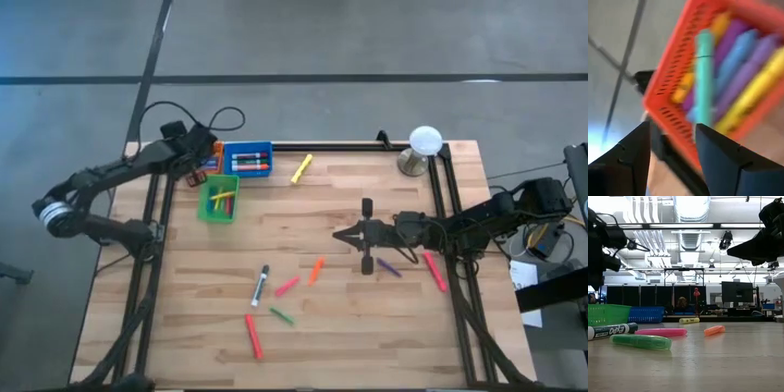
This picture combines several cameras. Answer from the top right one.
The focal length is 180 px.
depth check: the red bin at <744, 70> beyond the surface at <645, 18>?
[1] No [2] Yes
1
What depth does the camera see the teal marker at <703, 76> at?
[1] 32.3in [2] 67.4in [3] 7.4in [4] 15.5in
3
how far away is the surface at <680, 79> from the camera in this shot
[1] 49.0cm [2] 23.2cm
2
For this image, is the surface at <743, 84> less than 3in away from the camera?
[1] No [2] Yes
1
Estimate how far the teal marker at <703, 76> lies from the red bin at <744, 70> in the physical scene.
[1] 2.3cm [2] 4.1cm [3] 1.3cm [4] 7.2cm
2
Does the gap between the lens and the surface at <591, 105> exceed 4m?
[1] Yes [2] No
2
